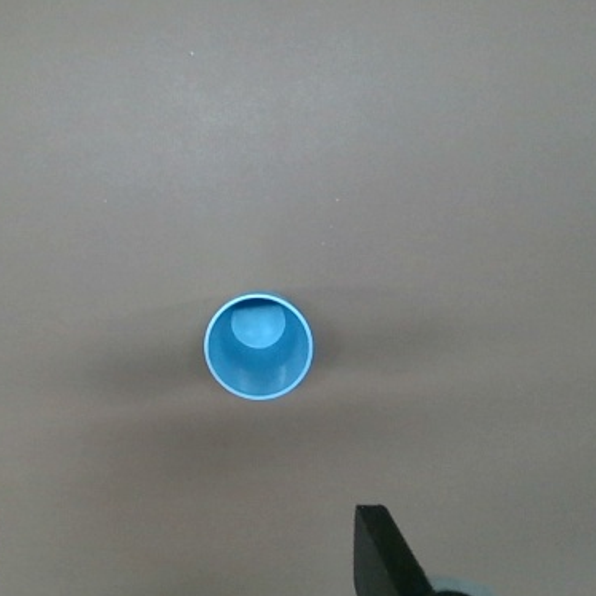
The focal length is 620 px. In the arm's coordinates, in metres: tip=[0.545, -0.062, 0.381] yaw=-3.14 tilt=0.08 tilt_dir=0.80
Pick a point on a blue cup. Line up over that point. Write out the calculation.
Blue cup: pixel (260, 346)
Spot straight below the gripper: (224, 307)
Offset right in the picture ≈ 0.028 m
Offset up in the picture ≈ -0.049 m
Picture right, in the arm's axes = (cos(yaw), sin(yaw)) = (cos(-3.14), sin(-3.14)) = (-1.000, -0.002)
Picture up, in the arm's axes = (-sin(yaw), cos(yaw)) = (0.002, -1.000)
Move = offset right × picture right + offset up × picture up = 0.028 × (-1.000, -0.002) + (-0.049) × (0.002, -1.000) = (-0.028, 0.049) m
Target = tip + move = (0.545, -0.062) + (-0.028, 0.049) = (0.517, -0.013) m
Length of the move = √((-0.028)² + 0.049²) = 0.056 m
Lined up to begin with (within 0.02 m)? 0.056 ≥ 0.02, so no
